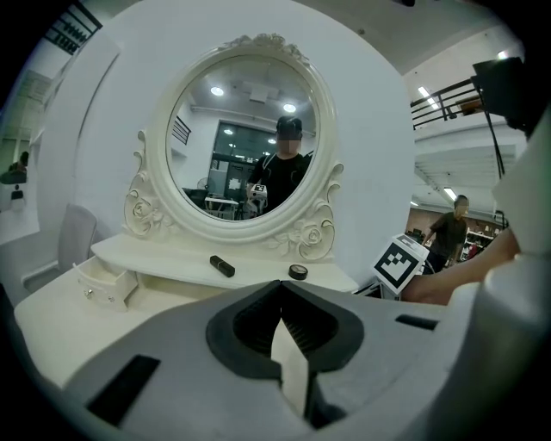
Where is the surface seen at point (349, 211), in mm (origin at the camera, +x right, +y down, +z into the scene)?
(259, -27, 433)

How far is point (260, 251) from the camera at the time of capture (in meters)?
0.36

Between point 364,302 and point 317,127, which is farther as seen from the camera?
point 317,127

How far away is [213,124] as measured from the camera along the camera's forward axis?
9.222ft

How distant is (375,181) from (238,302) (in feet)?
1.92

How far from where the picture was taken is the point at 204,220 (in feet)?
1.03

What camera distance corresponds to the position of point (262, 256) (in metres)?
0.37

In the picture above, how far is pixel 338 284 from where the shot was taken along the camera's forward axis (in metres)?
0.30

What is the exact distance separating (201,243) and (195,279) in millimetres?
120

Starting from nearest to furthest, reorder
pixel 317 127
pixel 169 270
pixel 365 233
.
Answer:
pixel 169 270 → pixel 317 127 → pixel 365 233

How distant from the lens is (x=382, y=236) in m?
0.48

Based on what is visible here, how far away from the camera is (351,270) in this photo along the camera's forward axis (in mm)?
480

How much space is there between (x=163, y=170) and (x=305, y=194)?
1.304ft

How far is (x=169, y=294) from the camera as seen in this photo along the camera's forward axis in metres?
0.24

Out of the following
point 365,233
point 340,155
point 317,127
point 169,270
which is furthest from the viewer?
point 365,233

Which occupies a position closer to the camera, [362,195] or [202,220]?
[202,220]

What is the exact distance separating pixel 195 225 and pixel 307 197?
308 millimetres

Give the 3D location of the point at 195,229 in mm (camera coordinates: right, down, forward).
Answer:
(-217, 28, 308)

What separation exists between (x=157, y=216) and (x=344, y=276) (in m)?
0.57

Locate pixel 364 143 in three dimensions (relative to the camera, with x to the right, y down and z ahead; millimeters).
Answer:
(332, -288, 399)

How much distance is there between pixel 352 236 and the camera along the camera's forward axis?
45.3 cm

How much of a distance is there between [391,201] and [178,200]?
30.80 inches

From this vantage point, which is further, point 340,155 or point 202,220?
point 340,155
